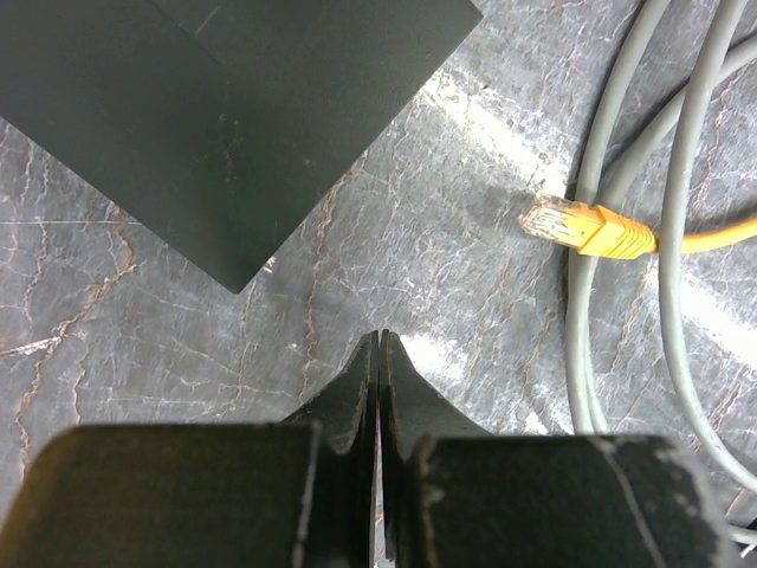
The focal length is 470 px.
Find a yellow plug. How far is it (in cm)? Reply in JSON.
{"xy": [595, 231], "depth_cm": 13.8}
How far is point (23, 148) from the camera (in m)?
0.136
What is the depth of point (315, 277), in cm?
15.8
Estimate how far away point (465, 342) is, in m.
0.172
